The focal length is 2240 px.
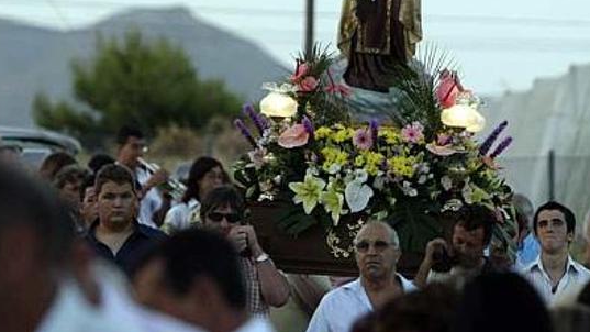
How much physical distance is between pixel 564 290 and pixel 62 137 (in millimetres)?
13640

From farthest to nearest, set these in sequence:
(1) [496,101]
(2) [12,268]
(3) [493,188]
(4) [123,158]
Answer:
(1) [496,101]
(4) [123,158]
(3) [493,188]
(2) [12,268]

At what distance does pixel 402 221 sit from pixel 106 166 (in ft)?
5.45

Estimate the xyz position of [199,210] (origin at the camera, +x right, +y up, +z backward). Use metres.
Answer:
(-0.52, -0.24, -12.17)

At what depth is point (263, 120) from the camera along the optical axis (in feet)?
42.3

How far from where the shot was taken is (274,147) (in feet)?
41.6

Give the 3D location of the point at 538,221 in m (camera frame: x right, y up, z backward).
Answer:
(1.30, -0.30, -11.96)

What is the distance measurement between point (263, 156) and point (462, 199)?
117cm

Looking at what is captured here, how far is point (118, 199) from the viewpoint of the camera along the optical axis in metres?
11.7

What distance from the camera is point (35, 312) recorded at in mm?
4456

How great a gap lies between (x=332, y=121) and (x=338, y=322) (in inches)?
111

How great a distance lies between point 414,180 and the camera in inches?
488

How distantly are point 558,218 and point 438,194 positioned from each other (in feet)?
2.59

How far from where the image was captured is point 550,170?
87.5ft

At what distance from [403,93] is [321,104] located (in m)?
0.48

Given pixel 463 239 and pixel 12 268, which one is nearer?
pixel 12 268

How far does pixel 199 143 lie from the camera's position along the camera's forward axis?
58649 mm

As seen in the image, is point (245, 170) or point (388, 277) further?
point (245, 170)

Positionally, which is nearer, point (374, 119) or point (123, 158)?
point (374, 119)

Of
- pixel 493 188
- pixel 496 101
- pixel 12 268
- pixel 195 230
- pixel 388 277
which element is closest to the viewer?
pixel 12 268

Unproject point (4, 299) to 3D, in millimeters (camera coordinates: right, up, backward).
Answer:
(-572, -263, -4421)

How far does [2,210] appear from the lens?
4.40 meters

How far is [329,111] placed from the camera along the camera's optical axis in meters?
12.8
